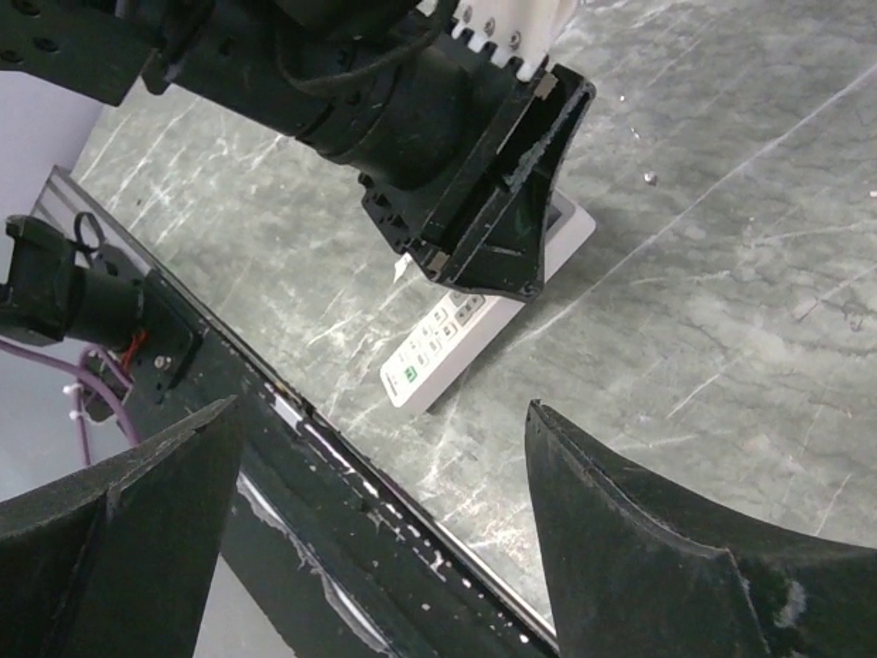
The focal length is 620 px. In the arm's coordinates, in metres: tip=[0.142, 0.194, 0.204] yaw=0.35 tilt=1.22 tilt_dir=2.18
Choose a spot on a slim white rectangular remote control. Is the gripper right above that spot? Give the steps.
Slim white rectangular remote control: at (466, 319)
Spot straight below the gripper: (619, 461)
Error right in the image ≈ -0.069 m
Error up in the image ≈ 0.079 m
Image right, in the arm's axes = (cos(yaw), sin(yaw)) = (cos(0.35), sin(0.35)) = (0.939, 0.343)
Image up, in the arm's axes = (-sin(yaw), cos(yaw)) = (-0.343, 0.939)
Move = error right × image right + error up × image up = -0.069 × (0.939, 0.343) + 0.079 × (-0.343, 0.939) = (-0.092, 0.051) m
New position = tip + move = (0.142, 0.194) + (-0.092, 0.051) = (0.050, 0.245) m
Length of the move = √((-0.092)² + 0.051²) = 0.105 m
Lined up (within 0.02 m)? 0.105 ≥ 0.02, so no
